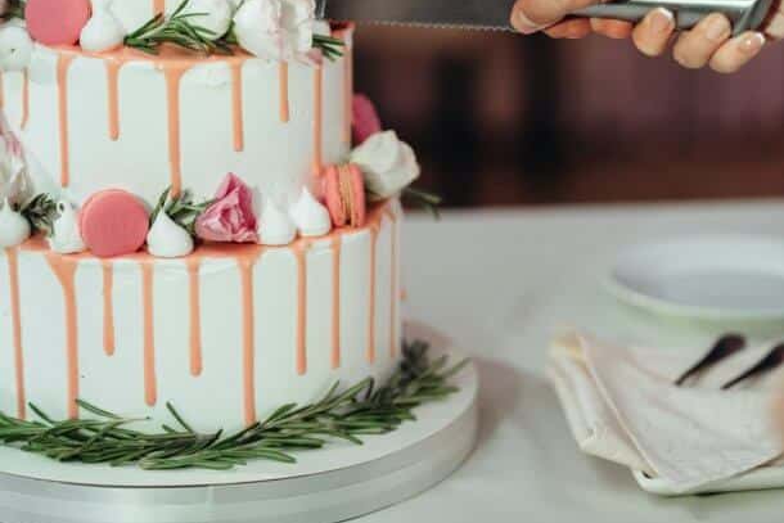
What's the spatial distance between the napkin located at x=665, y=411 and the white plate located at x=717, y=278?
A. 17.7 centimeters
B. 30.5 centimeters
B.
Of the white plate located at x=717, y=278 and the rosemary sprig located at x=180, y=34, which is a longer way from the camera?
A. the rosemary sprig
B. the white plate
B.
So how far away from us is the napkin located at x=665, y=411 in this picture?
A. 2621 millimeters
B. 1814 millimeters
B.
